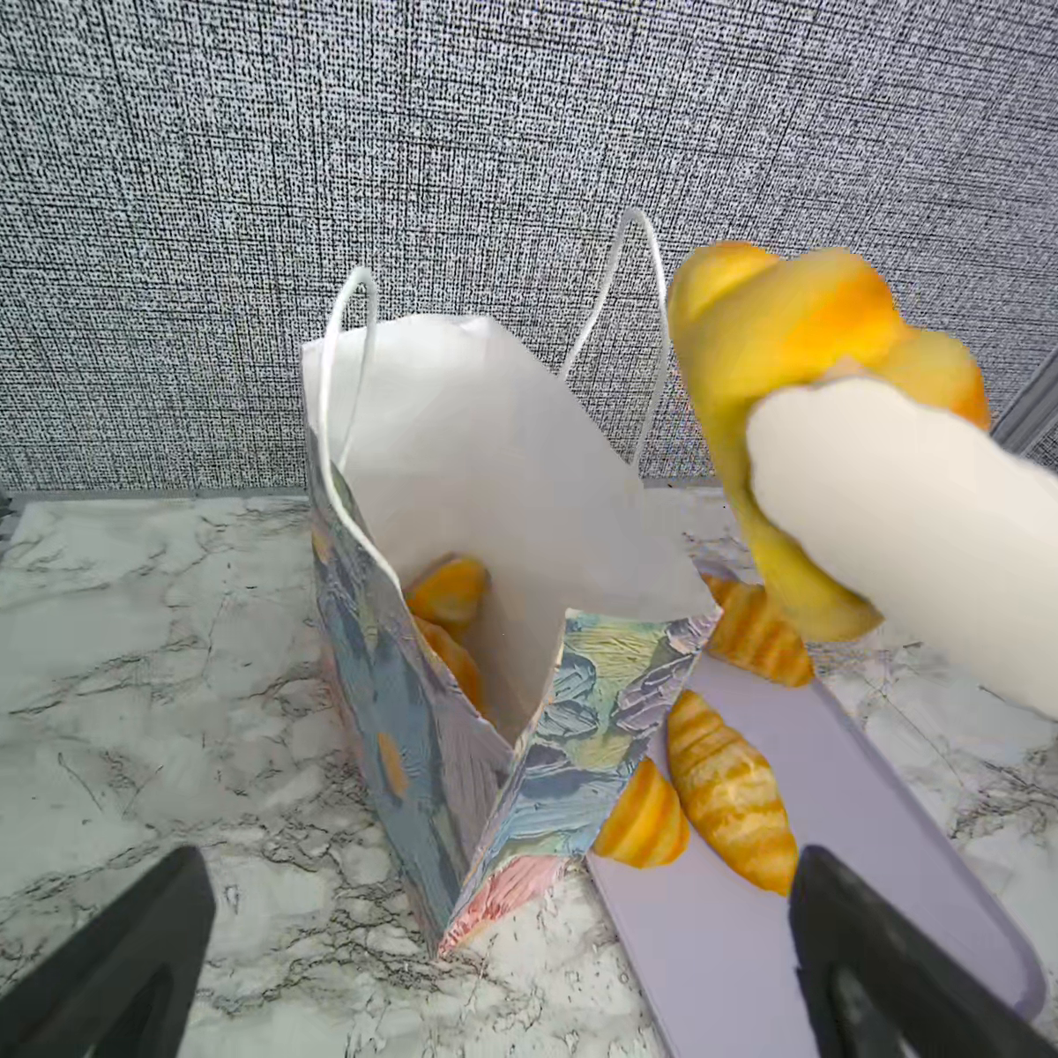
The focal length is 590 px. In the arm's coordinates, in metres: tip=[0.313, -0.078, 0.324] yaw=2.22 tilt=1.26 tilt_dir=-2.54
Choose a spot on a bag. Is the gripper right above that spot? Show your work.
Bag: pixel (576, 733)
Where the gripper would land: below the picture
Error right in the picture ≈ 0.058 m
Error up in the picture ≈ 0.099 m
Picture right, in the arm's axes = (cos(yaw), sin(yaw)) = (cos(2.22), sin(2.22)) = (-0.605, 0.797)
Picture up, in the arm's axes = (-sin(yaw), cos(yaw)) = (-0.797, -0.605)
Move = error right · picture right + error up · picture up = 0.058 · (-0.605, 0.797) + 0.099 · (-0.797, -0.605) = (-0.114, -0.014) m
Goal = tip + move = (0.313, -0.078) + (-0.114, -0.014) = (0.199, -0.092) m
Distance to move = √((-0.114)² + (-0.014)²) = 0.115 m
Lined up (within 0.02 m)? 0.115 ≥ 0.02, so no
